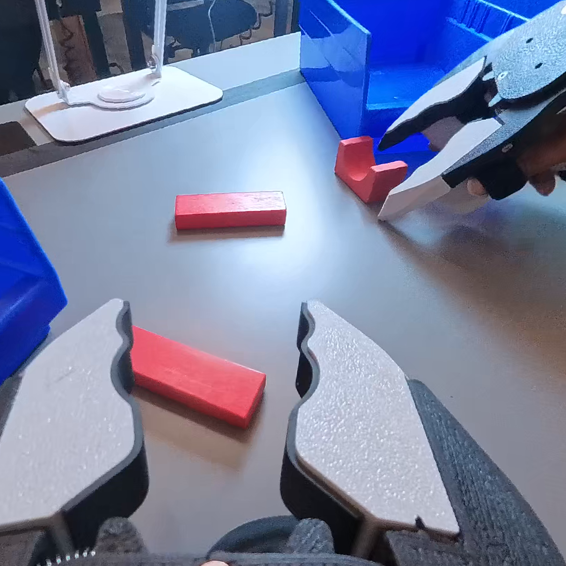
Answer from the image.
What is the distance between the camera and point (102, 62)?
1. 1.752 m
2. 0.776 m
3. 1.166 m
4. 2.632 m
1.

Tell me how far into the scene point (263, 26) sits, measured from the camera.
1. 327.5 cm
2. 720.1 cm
1.

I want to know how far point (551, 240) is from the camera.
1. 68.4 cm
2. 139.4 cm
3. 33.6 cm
3.

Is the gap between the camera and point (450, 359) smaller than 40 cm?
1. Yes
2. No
1.

